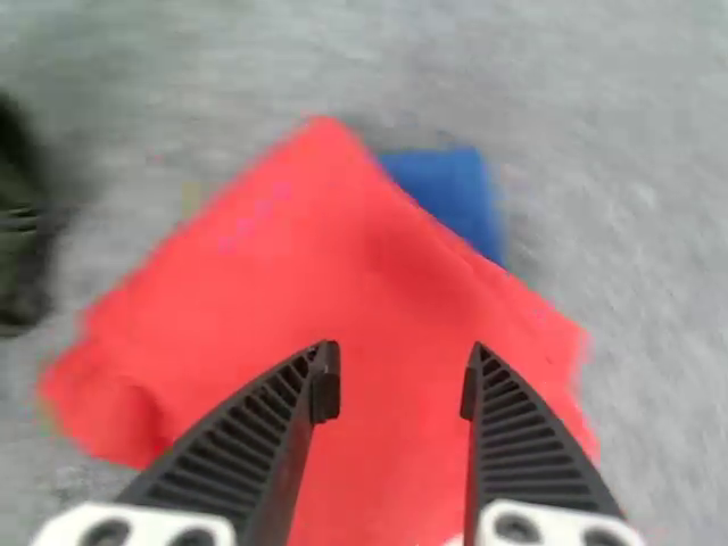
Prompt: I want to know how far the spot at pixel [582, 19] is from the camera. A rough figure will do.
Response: 14 in.

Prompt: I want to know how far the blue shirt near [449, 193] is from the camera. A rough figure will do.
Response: 11 in.

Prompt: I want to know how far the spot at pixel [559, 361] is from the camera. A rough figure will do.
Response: 8 in.

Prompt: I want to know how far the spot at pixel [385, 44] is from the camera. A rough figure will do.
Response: 12 in.

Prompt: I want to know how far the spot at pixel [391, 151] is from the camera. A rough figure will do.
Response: 12 in.

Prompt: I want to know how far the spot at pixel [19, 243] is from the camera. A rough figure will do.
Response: 10 in.

